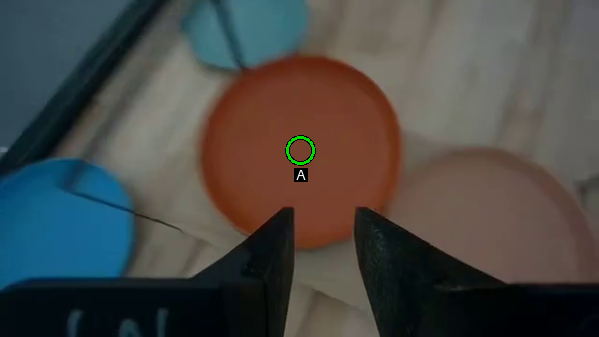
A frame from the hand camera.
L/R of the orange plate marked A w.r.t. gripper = Left.
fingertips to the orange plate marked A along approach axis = 20.4 centimeters.
